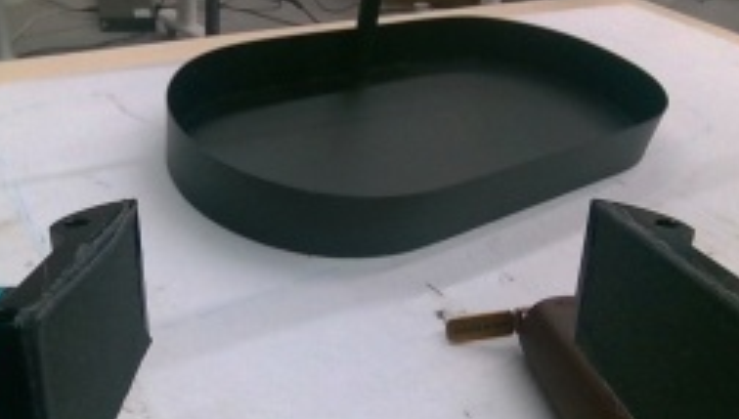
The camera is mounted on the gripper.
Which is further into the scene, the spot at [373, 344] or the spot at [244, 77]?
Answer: spot at [244, 77]
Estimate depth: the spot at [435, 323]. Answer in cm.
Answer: 23.6
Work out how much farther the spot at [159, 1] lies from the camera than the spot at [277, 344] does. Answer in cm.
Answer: 189.2
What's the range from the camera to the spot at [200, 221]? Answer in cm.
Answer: 26.0
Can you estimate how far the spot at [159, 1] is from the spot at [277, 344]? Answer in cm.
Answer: 214.4
